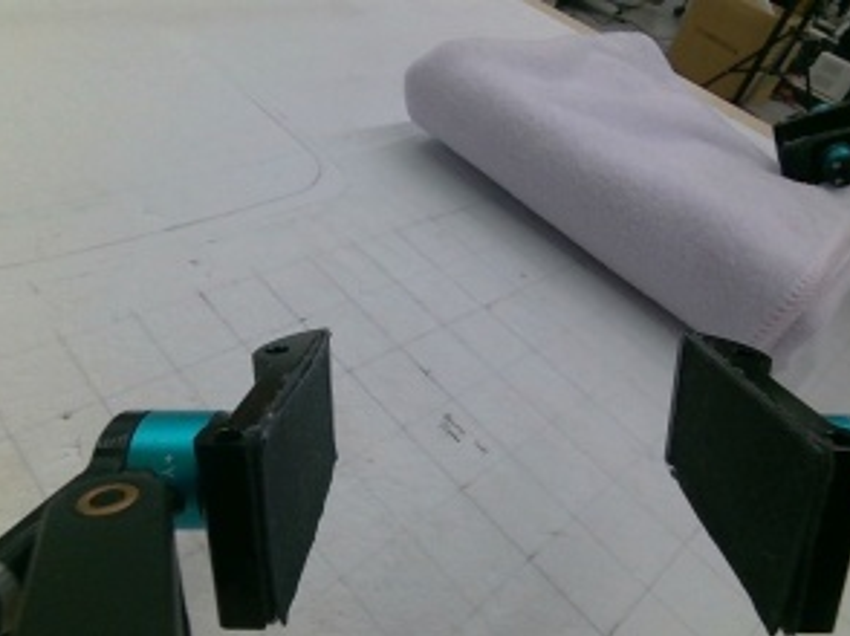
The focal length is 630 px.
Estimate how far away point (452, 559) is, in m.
0.15
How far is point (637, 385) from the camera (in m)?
0.21
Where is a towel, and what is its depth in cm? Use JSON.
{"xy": [568, 111], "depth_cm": 25.0}
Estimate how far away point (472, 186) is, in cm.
27.6
